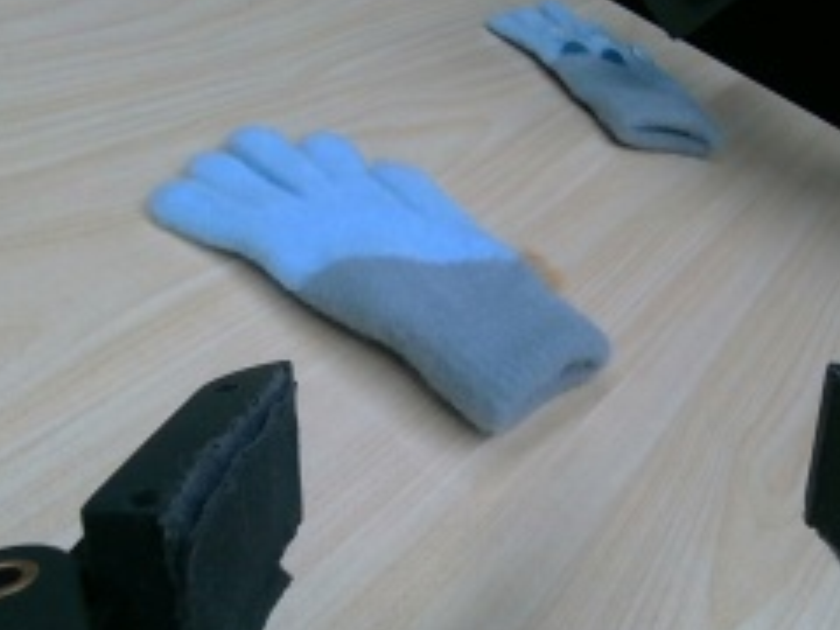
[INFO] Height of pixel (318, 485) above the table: 0 mm.
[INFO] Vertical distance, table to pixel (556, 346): 18 mm.
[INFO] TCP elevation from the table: 67 mm.
